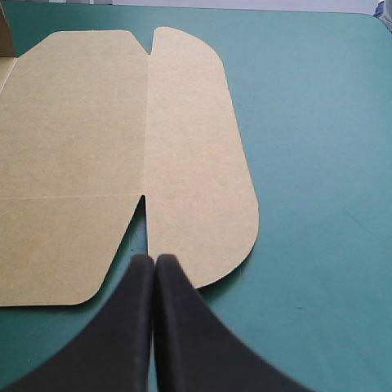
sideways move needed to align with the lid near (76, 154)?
7.4 centimetres left
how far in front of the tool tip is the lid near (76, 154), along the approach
27.7 centimetres
